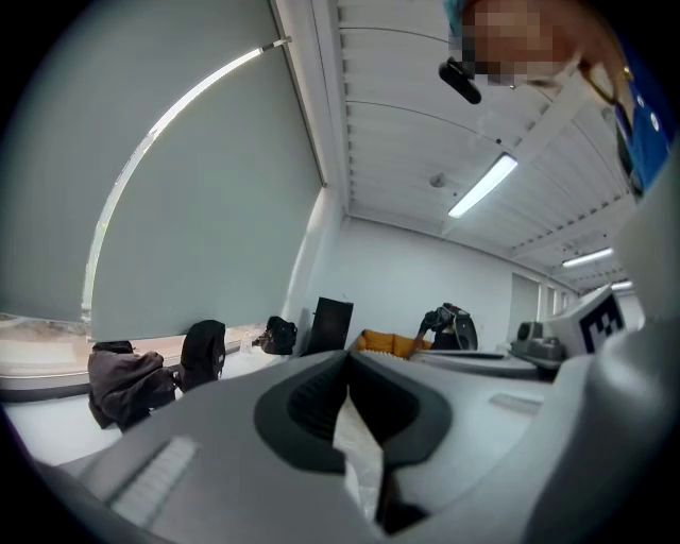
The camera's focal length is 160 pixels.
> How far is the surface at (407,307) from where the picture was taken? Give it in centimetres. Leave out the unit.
276.3
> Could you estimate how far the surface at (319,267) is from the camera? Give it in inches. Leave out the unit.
88.7
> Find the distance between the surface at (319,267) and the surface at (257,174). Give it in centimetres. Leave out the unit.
148.7
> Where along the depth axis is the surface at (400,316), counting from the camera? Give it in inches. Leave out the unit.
107.8
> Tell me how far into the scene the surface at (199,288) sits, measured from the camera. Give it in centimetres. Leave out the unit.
68.5
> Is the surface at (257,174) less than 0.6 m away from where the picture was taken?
No
